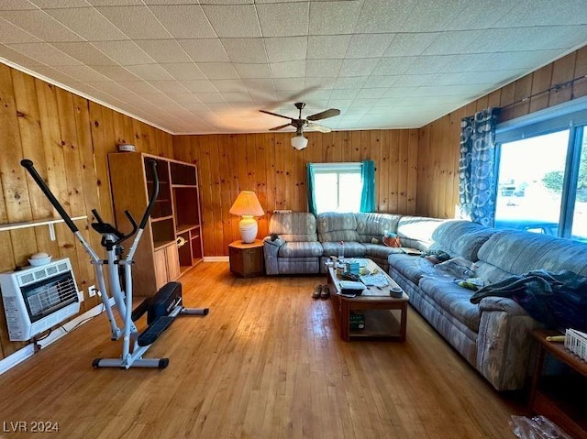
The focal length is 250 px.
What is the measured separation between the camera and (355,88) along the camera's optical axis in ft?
9.05

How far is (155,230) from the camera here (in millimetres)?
4109

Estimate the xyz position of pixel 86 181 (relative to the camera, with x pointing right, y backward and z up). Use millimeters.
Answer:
(-2312, -2848, 420)

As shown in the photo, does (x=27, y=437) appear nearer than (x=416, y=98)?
Yes

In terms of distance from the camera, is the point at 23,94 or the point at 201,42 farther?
the point at 23,94

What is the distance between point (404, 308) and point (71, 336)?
3.13 metres

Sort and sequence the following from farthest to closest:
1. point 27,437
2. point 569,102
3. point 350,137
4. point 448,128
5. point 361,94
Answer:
point 350,137 → point 448,128 → point 361,94 → point 569,102 → point 27,437

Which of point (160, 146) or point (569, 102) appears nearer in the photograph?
point (569, 102)

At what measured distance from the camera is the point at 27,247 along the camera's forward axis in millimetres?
2186

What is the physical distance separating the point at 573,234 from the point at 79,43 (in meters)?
4.31

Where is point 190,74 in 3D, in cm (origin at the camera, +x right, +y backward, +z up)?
(-95, -234, 133)

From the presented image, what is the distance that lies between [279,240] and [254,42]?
2723mm

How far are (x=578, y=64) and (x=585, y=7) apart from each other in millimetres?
680

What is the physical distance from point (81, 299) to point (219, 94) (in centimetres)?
257

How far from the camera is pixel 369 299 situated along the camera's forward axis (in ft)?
7.36

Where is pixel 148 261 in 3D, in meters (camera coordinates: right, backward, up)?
(-1.90, -3.33, -0.55)

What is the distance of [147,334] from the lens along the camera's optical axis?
84.4 inches

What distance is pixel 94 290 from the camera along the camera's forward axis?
9.43 ft

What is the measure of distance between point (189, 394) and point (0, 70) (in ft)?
9.47

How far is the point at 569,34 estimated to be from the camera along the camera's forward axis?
72.3 inches

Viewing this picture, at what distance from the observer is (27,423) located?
153 centimetres

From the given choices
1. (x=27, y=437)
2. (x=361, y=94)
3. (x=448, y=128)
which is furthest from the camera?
(x=448, y=128)

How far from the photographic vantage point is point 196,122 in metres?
3.96
